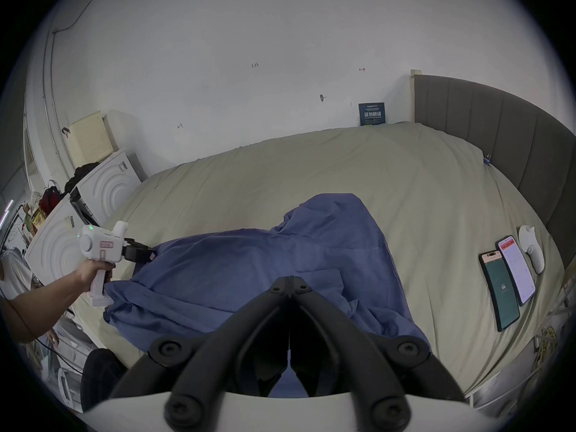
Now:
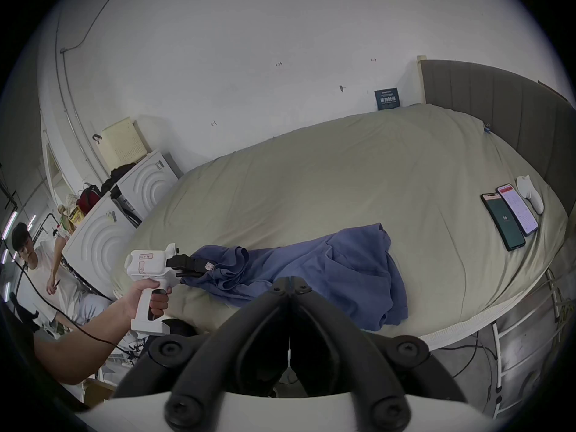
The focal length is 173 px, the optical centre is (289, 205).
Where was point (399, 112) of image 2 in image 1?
[384, 130]
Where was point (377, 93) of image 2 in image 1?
[361, 106]
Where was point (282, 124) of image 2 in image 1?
[252, 133]
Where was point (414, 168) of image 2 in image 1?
[399, 211]
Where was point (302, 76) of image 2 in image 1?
[279, 80]
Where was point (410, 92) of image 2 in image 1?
[399, 108]
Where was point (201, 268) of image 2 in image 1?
moved
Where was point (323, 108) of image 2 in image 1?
[299, 119]
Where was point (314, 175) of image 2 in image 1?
[267, 208]
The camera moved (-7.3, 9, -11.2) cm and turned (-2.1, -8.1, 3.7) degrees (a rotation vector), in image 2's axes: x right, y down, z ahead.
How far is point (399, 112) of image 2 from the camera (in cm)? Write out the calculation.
In image 1: (384, 130)
Lens distortion: too large to triangulate
Estimated depth ≈ 76.0 cm
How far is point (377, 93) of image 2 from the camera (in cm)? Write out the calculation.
In image 1: (361, 106)
Lens distortion: too large to triangulate
Estimated depth ≈ 91.6 cm
